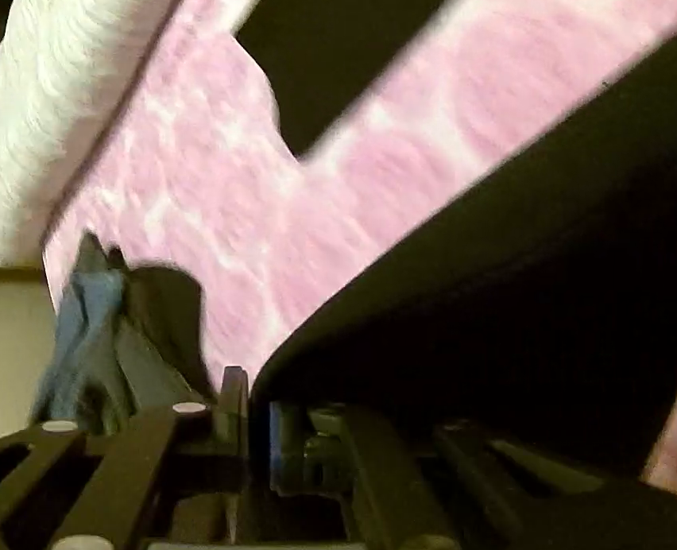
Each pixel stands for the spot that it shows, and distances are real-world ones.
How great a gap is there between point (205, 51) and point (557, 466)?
2.215 feet

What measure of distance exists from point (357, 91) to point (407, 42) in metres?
0.063

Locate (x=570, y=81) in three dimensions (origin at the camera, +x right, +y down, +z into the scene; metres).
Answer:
(0.153, -0.123, 0.350)

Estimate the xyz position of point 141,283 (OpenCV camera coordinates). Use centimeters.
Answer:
(-24.8, 1.1, 72.1)

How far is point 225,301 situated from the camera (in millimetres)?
617

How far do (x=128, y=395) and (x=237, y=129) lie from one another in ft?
1.013

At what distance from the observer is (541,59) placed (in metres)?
0.365

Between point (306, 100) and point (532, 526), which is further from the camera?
point (306, 100)

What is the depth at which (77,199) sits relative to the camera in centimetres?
92.6

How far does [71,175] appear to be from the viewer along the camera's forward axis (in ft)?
2.914

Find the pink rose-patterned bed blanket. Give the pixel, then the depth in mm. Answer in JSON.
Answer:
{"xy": [349, 145], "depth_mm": 493}

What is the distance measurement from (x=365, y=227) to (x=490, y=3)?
202 millimetres

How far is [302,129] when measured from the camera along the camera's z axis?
53.6cm

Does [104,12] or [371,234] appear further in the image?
[104,12]

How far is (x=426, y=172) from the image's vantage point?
43.7 cm

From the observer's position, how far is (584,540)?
0.066 m

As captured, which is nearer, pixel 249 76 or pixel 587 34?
pixel 587 34

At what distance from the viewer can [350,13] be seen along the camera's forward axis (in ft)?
1.617
